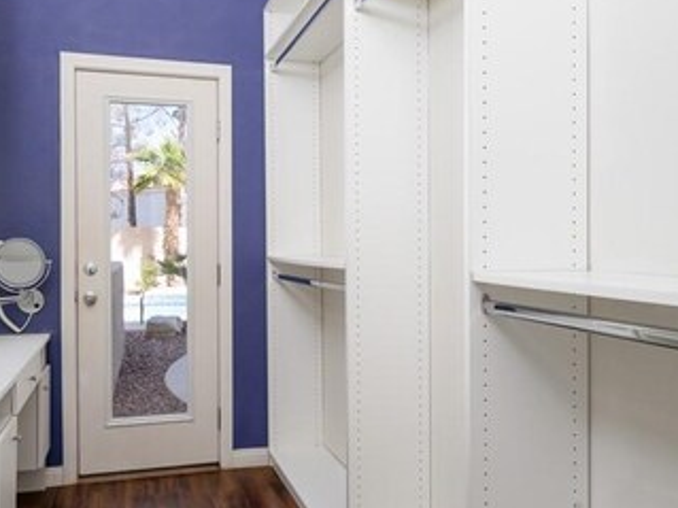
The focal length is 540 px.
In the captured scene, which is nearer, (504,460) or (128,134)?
(504,460)

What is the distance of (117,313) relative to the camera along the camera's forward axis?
8.82ft

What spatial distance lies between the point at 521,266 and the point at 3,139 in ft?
8.02

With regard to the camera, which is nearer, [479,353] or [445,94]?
[479,353]

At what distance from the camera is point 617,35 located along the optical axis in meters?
1.26

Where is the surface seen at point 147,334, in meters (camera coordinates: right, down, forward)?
(-1.02, 0.43, 2.76)

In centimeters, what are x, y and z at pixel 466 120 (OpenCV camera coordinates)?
(26, -29, 123)

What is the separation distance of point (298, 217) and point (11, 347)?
150 cm

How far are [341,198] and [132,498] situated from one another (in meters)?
1.75

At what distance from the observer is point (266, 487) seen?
2.70 meters

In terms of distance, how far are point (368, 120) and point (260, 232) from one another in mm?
1231

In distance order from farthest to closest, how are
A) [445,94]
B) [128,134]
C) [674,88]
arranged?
1. [128,134]
2. [445,94]
3. [674,88]

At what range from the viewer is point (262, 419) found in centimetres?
297

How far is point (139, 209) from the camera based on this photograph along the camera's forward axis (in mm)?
2718

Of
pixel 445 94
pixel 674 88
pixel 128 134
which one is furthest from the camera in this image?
pixel 128 134

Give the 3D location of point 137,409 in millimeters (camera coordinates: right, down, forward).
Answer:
(-1075, 818, 2743)

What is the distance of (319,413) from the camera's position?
9.76 ft

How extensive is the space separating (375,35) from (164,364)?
1917mm

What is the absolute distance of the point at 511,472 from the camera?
1.28 meters

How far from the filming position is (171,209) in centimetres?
277

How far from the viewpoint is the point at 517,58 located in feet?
4.11

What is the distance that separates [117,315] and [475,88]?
2.16 metres

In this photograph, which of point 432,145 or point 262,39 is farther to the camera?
point 262,39
